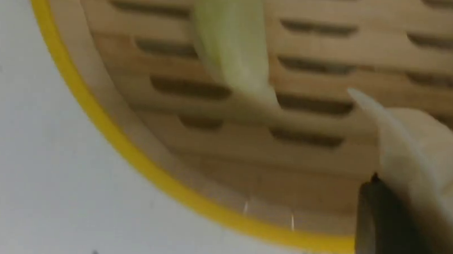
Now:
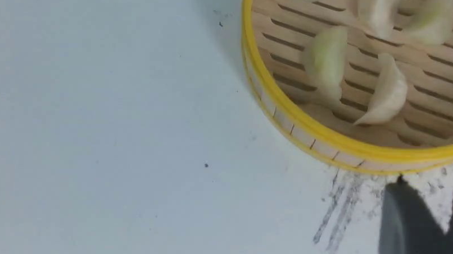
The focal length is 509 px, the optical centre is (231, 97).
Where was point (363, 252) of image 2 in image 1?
out of view
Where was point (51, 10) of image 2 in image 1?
out of view
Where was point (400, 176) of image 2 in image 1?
hidden
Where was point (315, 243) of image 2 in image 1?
out of view
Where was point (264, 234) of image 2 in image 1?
out of view
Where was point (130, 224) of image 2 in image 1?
out of view
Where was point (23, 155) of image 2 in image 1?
out of view
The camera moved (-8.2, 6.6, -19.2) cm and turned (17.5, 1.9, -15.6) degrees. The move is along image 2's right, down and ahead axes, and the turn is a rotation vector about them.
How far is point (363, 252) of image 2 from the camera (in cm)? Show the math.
Same point in image 1: out of view, so can't triangulate
Depth by eye ~ 37.9 cm
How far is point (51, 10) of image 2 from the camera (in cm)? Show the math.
Same point in image 1: out of view, so can't triangulate
Depth by eye ~ 45.2 cm
